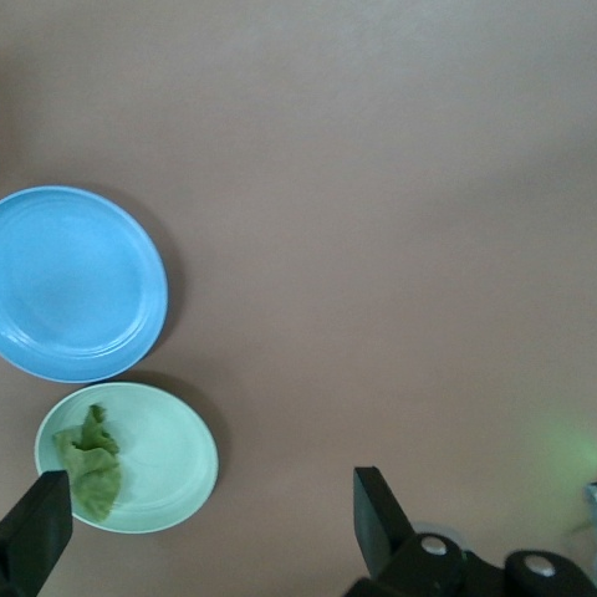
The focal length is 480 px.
* **the green plate at (169,453) L/R of the fingertips:** Left
* **remaining fingertip advance to the wrinkly green lettuce at (86,448):** 13.7 in
* **the wrinkly green lettuce at (86,448) L-R distance from jaws:** 6.3 in left
* **the green plate at (169,453) forward distance from tips along the gripper's axis:** 14.1 in
